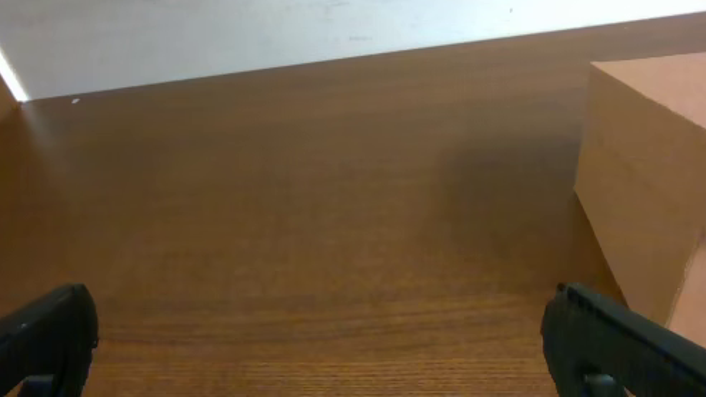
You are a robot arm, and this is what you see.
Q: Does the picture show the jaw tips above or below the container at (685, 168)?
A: In the picture, the jaw tips are below the container at (685, 168).
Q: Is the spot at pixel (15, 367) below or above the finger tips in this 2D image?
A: In the 2D image, the spot at pixel (15, 367) is below the finger tips.
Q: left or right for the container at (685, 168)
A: My answer: right.
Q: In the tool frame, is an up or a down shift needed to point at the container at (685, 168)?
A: You'd move down.
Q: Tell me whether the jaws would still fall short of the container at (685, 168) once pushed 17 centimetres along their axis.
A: nope
